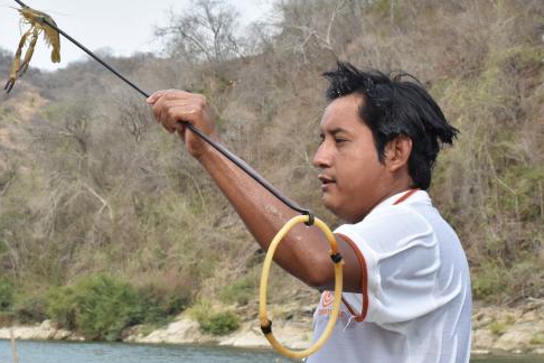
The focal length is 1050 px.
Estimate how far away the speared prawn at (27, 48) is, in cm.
317.0
